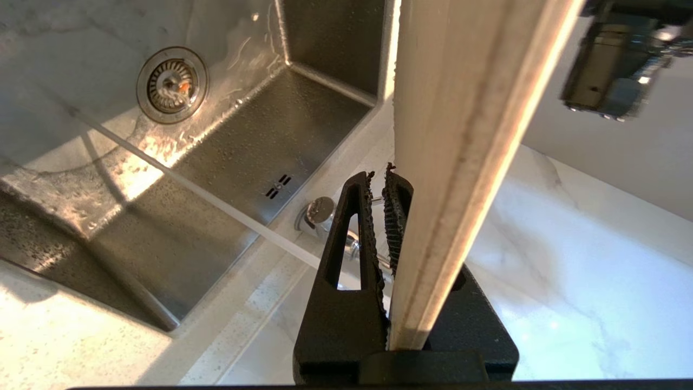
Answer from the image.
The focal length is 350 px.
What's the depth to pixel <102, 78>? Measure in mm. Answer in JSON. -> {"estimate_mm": 419}
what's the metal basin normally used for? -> It's normally used for washing things like dishes and draining the water away.
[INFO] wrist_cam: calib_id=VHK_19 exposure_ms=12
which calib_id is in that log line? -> The calib_id is VHK_19.
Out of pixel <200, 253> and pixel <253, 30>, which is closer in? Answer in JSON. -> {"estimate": "pixel <200, 253>"}
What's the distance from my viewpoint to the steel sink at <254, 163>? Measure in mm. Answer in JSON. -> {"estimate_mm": 583}
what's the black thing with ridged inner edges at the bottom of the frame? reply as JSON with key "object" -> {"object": "gripper fingers"}
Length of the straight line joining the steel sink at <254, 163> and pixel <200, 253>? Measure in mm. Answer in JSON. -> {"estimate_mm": 168}
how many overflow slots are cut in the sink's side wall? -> There are two slots.
